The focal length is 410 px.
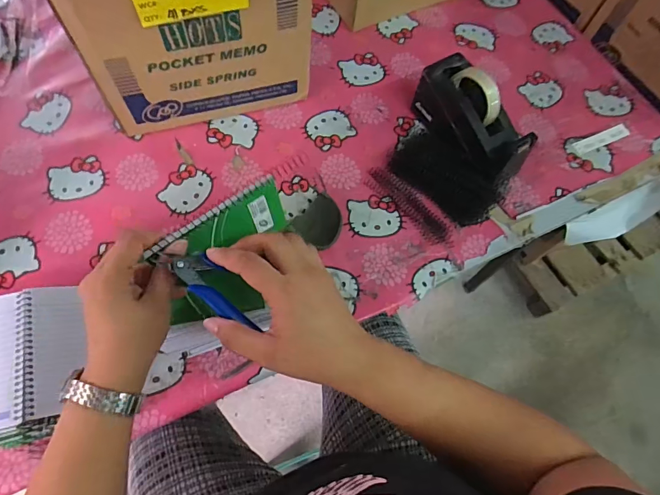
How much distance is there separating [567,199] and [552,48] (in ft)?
1.112

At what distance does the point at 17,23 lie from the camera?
2.388 ft

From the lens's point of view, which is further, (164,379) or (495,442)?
(164,379)

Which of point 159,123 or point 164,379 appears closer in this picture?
point 164,379

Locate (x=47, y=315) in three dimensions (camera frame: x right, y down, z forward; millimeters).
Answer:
(-294, 71, 425)

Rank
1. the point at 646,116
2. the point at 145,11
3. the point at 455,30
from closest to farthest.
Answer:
the point at 145,11 < the point at 646,116 < the point at 455,30

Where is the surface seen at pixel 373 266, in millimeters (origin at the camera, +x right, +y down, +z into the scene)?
(63, 27, 590)

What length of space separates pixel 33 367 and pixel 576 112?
86.7 centimetres

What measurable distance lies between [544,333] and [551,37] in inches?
33.15

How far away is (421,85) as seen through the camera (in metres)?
0.657

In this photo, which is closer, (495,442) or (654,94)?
(495,442)

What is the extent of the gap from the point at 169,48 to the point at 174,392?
0.440 meters

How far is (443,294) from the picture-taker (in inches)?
50.32

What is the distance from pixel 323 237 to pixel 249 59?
0.278 metres

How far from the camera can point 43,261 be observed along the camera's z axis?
566 mm

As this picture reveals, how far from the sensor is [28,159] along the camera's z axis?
2.055 ft

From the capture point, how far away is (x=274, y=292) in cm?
30.3

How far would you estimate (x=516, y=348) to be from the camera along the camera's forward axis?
124.8cm

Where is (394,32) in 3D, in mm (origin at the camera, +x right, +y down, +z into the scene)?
(124, -410, 777)

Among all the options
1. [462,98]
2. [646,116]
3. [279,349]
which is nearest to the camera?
[279,349]

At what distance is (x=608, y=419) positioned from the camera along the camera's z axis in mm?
1184

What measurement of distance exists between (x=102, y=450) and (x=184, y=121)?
1.693ft

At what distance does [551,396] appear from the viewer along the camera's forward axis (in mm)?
1160
